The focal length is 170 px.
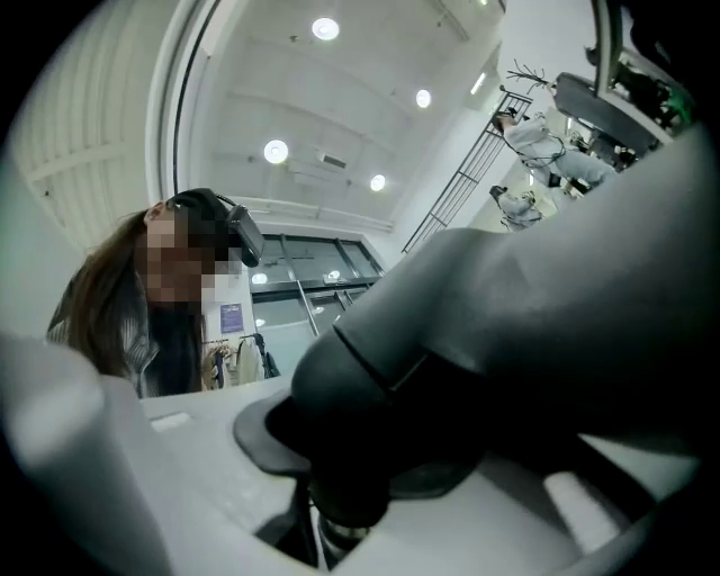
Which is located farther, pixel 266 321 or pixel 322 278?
pixel 322 278

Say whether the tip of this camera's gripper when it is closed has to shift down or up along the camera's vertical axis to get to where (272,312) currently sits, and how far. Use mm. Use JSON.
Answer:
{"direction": "down", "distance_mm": 403}

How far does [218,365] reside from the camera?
1521 mm

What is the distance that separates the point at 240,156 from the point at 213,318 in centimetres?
348.0

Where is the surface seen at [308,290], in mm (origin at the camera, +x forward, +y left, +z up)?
(3418, 1082, -85)

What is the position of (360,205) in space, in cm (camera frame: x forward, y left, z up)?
(512.3, 2.5, 260.0)

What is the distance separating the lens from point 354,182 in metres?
4.515

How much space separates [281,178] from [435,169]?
14.156 feet

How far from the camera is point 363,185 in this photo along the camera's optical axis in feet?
15.345

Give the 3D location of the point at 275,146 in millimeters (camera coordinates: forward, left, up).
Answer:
(2883, 1900, 3086)

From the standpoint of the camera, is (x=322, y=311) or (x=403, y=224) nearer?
(x=322, y=311)

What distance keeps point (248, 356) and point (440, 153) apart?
21.089 feet

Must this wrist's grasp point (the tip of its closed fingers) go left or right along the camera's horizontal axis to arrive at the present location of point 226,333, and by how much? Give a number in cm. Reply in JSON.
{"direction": "left", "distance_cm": 189.9}

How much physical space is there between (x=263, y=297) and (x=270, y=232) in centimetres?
199.3

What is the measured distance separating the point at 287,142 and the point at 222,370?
450.7cm

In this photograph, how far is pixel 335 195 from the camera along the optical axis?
4.545m

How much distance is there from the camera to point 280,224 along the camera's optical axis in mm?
3959

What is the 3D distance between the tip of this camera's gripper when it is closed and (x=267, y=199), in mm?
4732

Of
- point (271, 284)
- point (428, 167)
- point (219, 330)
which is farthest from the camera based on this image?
point (428, 167)

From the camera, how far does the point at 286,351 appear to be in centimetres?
248.5

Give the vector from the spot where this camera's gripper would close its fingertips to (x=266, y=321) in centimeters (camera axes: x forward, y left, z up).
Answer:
(254.9, 161.8, -53.6)

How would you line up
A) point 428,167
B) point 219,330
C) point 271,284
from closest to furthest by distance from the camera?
point 219,330 < point 271,284 < point 428,167

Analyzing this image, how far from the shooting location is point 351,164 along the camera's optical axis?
4077 mm

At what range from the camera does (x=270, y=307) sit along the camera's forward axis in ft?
9.367

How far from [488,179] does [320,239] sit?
4949 mm

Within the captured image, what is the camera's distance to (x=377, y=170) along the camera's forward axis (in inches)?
176.89
